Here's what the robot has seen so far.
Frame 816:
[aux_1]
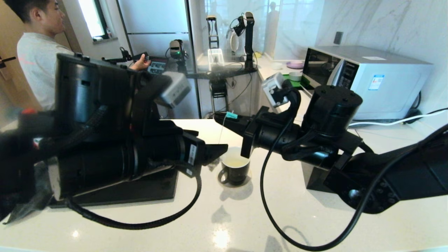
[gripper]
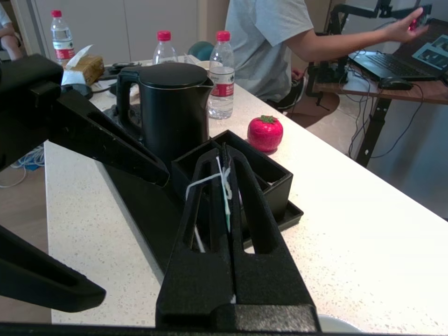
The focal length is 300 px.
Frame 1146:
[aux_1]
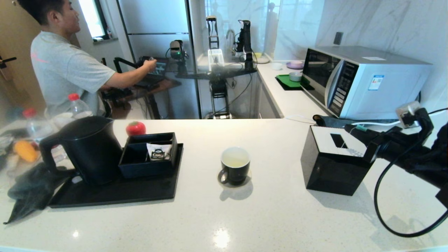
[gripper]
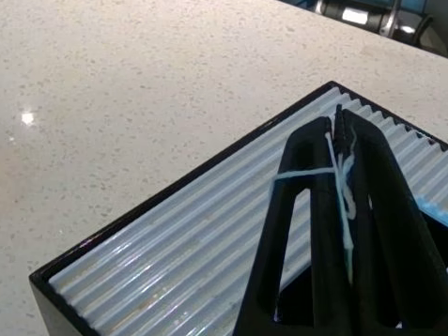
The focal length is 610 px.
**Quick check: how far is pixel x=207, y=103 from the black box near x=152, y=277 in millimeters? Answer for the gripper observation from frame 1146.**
306 mm

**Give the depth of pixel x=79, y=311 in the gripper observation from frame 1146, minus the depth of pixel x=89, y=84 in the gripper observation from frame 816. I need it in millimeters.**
-776 mm

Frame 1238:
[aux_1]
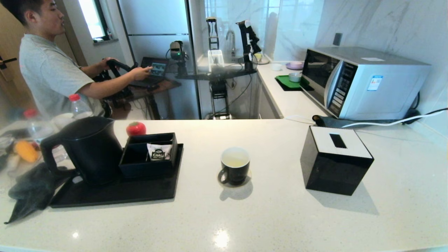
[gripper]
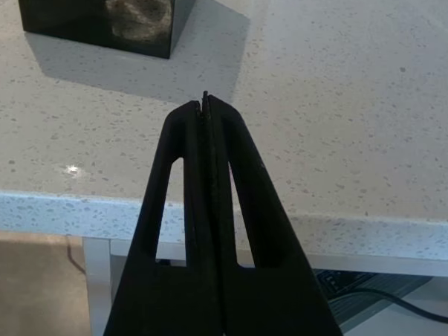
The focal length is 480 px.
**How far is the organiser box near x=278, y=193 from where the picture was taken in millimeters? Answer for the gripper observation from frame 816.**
444 mm

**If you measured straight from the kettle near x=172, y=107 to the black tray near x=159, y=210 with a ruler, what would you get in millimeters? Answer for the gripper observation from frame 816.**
173 mm

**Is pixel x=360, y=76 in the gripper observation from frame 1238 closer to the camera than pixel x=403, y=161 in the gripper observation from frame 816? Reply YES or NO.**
YES

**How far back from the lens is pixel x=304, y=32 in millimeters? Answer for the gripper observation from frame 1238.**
422 mm

